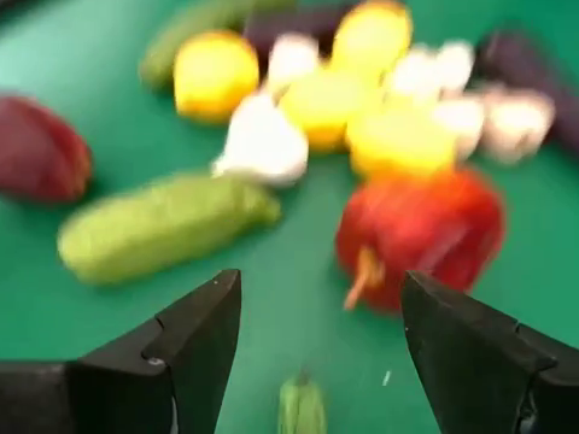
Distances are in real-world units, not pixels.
Q: distance between pixel (315,391) and pixel (21,353)? Round it. Tell me briefly.
=> Close to 0.17 m.
farther from camera: pixel (573,170) or pixel (21,353)? Answer in a sentence.
=> Pixel (573,170) is more distant.
Where along the depth axis is pixel (375,263), counting from the camera? Round it. Tell me briefly.
=> 0.20 m.
